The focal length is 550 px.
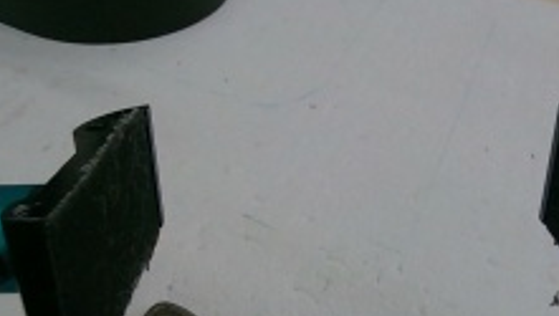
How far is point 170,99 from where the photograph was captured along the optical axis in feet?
0.907

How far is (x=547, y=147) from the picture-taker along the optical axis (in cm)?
26.0

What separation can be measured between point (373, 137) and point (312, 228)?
0.063 metres

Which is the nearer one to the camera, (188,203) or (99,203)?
(99,203)

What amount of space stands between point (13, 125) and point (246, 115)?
10.7 cm

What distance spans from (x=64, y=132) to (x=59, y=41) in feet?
0.258

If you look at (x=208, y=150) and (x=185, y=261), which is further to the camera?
(x=208, y=150)

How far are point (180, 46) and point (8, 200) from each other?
236 mm

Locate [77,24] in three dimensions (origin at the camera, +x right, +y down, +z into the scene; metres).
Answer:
(-0.108, -0.072, 0.302)

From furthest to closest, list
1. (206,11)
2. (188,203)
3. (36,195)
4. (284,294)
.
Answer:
(206,11) > (188,203) > (284,294) > (36,195)

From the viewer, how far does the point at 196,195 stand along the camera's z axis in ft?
0.765

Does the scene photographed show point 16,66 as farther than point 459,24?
No

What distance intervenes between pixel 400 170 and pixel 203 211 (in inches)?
3.54

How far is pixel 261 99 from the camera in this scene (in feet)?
0.916

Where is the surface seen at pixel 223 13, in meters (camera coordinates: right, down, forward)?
(-0.034, -0.088, 0.339)

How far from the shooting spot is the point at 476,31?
33.5 centimetres

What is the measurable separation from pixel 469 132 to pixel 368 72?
6.6 cm

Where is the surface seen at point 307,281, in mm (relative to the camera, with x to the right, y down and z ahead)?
(11, 47, 207)

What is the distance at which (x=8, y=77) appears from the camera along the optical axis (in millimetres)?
285

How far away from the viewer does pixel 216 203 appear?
23.1 cm

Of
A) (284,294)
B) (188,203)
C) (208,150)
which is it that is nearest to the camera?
(284,294)

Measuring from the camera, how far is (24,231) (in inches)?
2.80

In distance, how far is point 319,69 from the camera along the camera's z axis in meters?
0.300
